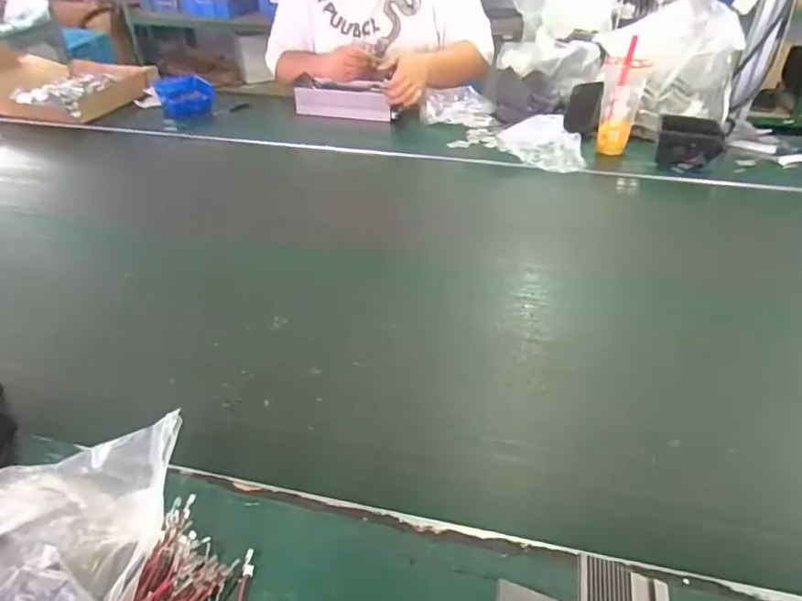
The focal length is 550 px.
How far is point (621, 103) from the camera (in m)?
1.081
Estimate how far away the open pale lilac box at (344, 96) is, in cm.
133.0
